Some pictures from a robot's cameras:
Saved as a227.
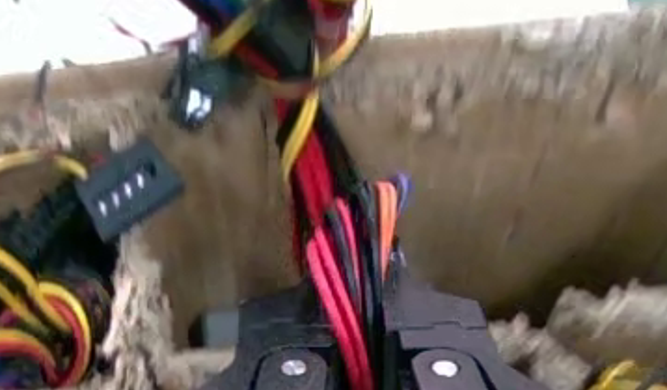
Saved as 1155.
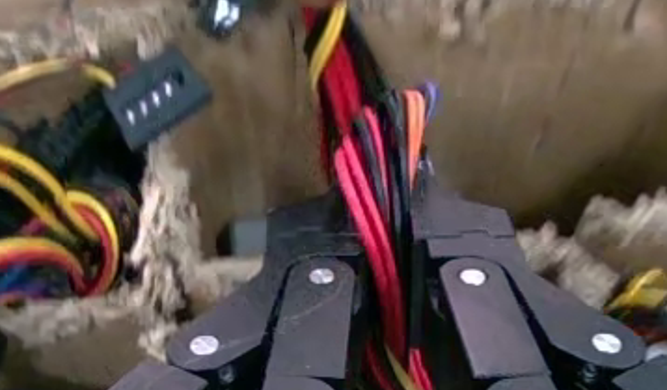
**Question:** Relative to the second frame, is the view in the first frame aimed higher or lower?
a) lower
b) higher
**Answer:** b) higher

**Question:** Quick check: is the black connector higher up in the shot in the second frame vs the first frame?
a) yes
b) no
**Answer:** a) yes

